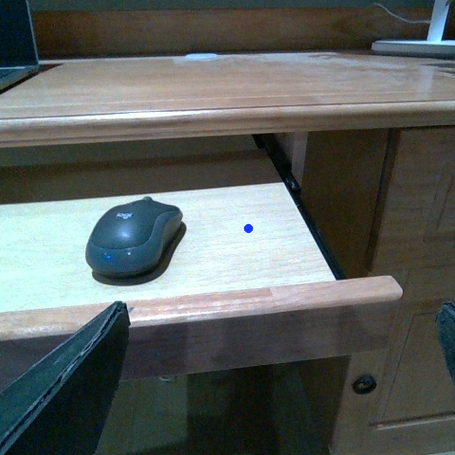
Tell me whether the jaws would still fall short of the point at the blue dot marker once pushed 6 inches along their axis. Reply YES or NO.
YES
